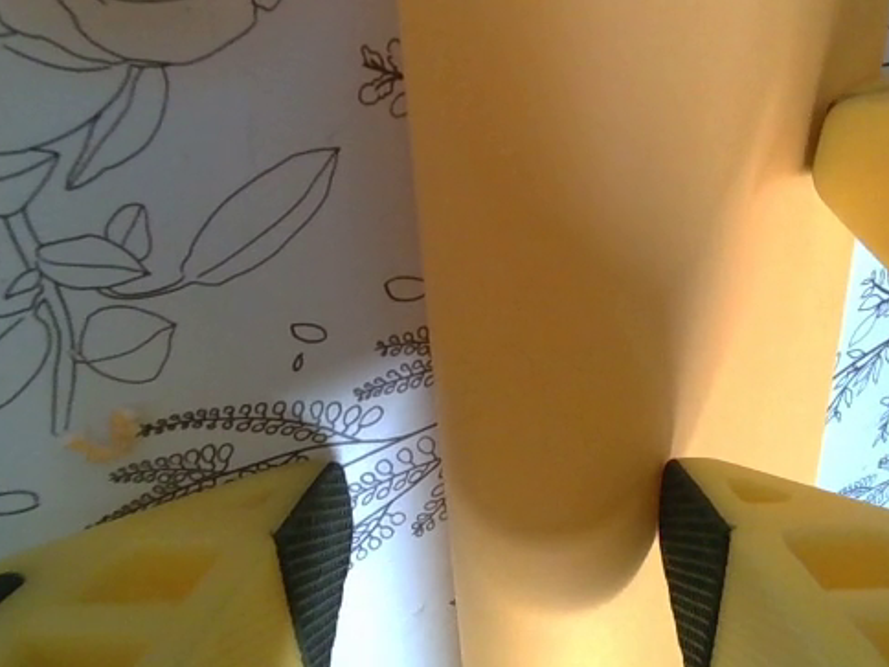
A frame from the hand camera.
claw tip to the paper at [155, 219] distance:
2in
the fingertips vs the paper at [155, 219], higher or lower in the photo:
lower
